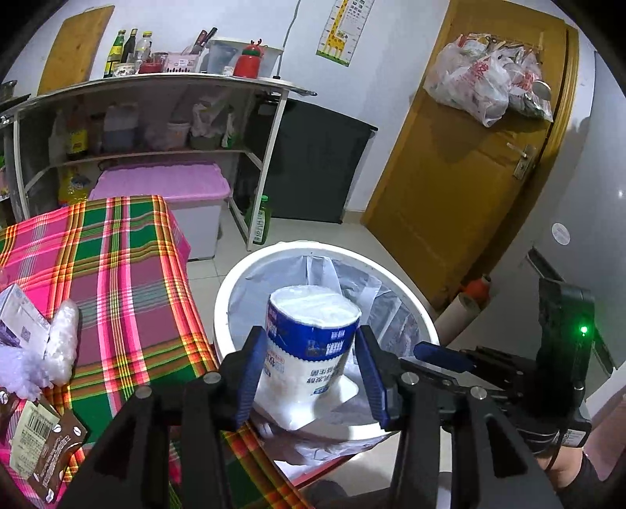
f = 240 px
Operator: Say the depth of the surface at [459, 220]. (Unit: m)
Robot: 1.039 m.
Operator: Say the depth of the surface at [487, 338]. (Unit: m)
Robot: 0.535 m.
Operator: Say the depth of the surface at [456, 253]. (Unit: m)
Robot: 1.076 m.
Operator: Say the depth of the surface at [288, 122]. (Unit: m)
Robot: 1.013 m.
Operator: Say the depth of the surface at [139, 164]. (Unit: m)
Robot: 0.769 m.
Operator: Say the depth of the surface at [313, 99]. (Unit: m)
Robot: 1.097 m.
